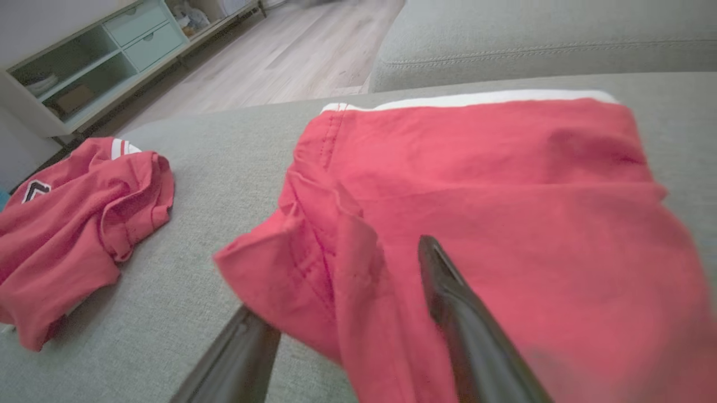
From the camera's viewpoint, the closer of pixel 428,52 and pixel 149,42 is pixel 428,52.
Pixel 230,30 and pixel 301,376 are 11 feet apart.
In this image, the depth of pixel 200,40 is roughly 6 feet.
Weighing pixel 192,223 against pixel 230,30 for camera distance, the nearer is pixel 192,223.
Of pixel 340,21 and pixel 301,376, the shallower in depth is pixel 301,376.
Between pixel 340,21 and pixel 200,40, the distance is 3 feet.
